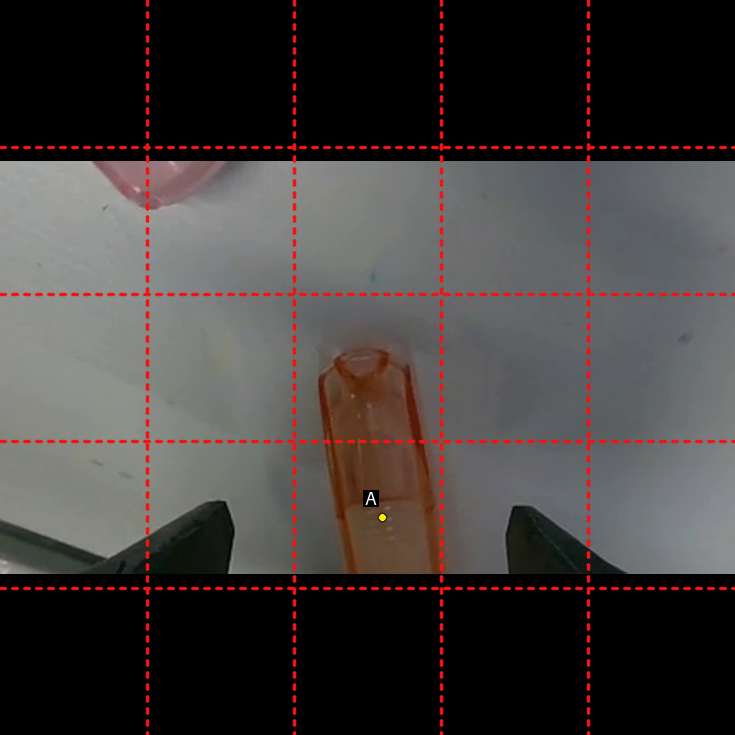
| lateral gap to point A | right by 0.4 cm |
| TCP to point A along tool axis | 1.0 cm |
